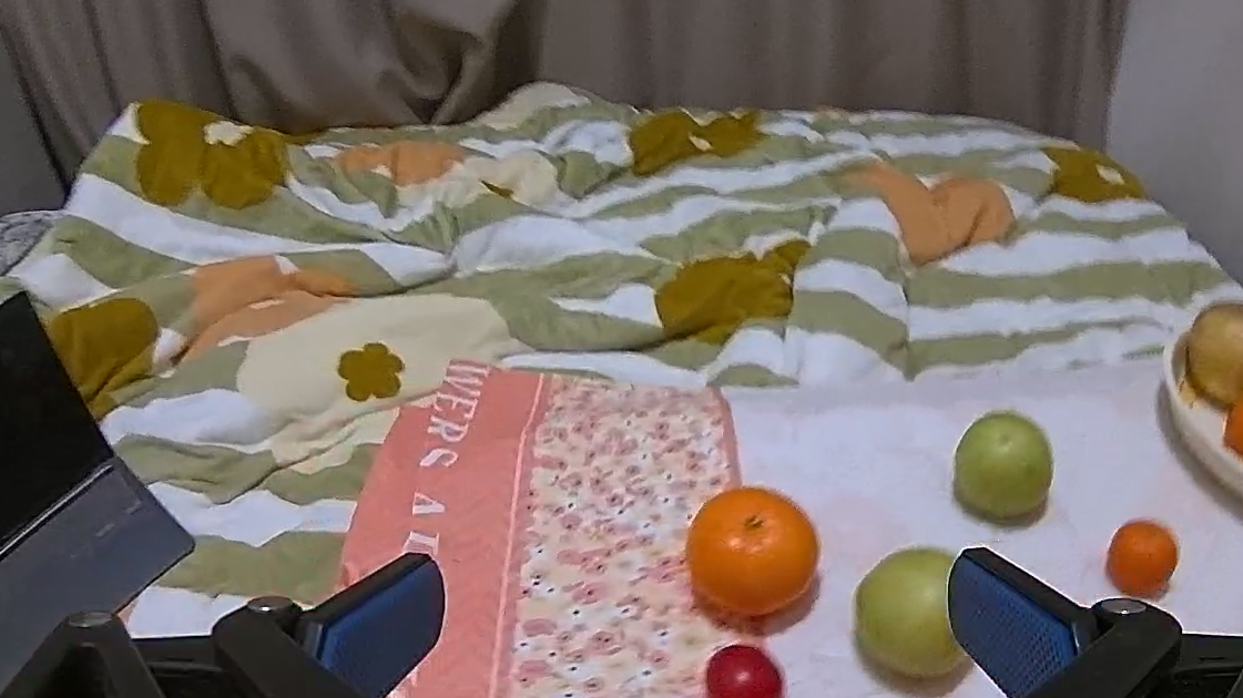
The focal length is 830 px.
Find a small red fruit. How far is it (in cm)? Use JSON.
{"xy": [742, 678], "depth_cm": 30.6}
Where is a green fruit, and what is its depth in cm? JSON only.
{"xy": [903, 634], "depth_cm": 30.8}
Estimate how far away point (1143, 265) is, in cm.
95.7
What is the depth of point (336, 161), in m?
1.04
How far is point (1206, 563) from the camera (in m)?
0.37
